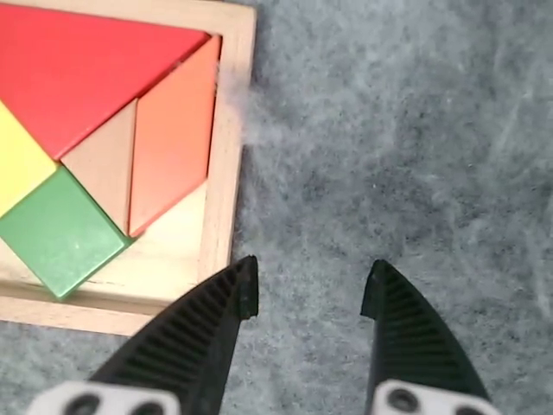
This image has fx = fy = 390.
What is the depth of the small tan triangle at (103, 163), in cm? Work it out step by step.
Physical size ≈ 2.6 cm
Endpoints: (61, 160), (131, 166)
Size in pixels = √((131 - 61)² + (166 - 160)²) = 70 px
Depth = focal length × physical size / size in pixels = 390 × 2.6 / 70 = 14.5 cm
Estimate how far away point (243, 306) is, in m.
0.116
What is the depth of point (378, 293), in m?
0.113
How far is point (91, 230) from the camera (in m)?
0.151
